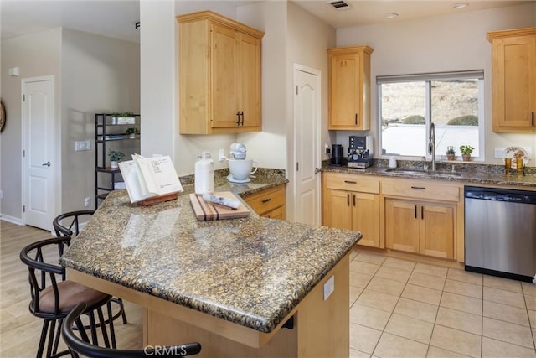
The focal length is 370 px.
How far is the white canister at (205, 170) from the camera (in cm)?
250.4
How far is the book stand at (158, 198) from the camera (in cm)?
231.4
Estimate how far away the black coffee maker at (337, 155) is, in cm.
455.5
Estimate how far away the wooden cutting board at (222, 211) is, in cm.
195.5
